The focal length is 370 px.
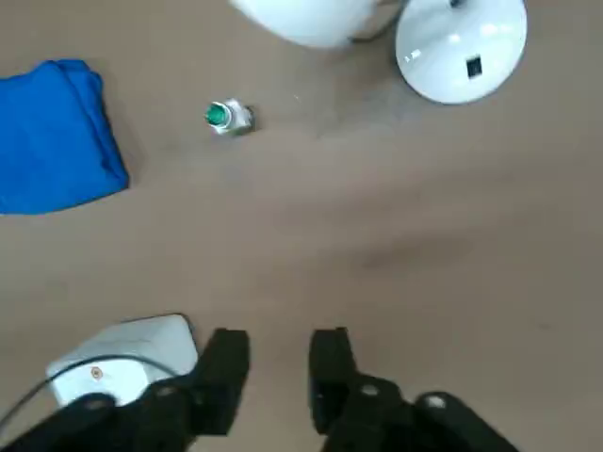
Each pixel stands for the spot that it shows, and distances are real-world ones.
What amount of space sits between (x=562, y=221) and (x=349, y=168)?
274mm

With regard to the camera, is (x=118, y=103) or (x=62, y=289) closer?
(x=118, y=103)

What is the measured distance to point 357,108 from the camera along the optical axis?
44.9 cm

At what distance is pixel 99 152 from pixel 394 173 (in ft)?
1.269

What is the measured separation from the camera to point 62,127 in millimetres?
470

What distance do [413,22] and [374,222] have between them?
239mm

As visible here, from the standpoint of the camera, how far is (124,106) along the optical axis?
484 mm

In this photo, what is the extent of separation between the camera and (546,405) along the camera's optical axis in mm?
512

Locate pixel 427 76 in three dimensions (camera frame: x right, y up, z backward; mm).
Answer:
(144, 179, -423)

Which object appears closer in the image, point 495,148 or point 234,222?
point 495,148

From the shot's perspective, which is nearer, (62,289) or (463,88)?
(463,88)

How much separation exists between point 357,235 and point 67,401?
43.7cm

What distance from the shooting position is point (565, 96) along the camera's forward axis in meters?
0.417

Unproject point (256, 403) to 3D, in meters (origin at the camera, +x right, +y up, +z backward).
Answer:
(-0.075, -0.275, -0.574)

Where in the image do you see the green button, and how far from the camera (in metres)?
(218,115), 0.397 metres

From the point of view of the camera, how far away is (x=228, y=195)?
0.496 meters

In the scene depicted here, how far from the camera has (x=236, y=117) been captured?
418 mm

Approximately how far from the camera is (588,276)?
46.2cm
